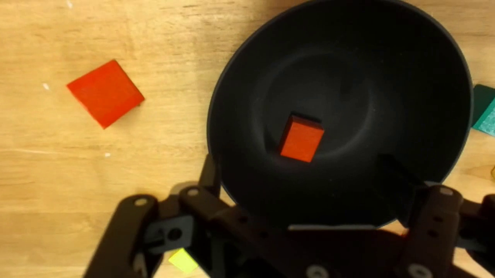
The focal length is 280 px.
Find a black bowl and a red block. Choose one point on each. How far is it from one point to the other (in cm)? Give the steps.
Black bowl: pixel (421, 92), depth ~ 21.1 cm
Red block: pixel (302, 139), depth ~ 23.8 cm
Gap across the image ~ 9.0 cm
Depth gap = 23.8 - 21.1 = 2.7 cm
Total distance = sqrt(gap across the image**2 + depth gap**2) = sqrt(9.0**2 + 2.7**2) = 9.4 cm
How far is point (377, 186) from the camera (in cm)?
15.7
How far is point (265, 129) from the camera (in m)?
0.246
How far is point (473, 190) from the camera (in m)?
0.279
